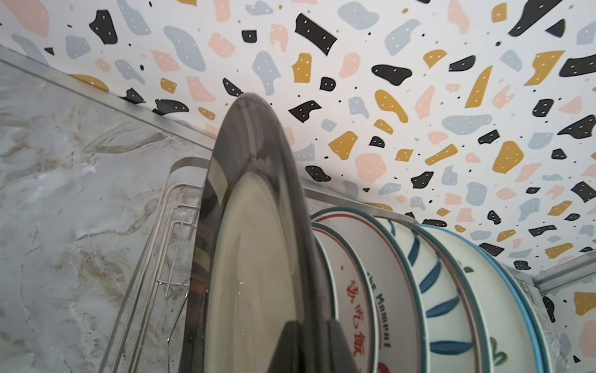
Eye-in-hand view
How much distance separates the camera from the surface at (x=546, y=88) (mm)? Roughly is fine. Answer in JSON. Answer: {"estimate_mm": 360}
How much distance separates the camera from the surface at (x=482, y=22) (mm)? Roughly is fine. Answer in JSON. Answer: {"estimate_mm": 316}
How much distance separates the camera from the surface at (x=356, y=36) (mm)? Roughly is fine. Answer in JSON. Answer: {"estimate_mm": 345}
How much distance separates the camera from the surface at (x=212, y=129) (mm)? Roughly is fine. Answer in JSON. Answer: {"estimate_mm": 474}
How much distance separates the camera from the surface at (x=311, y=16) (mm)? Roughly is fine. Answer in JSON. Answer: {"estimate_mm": 336}
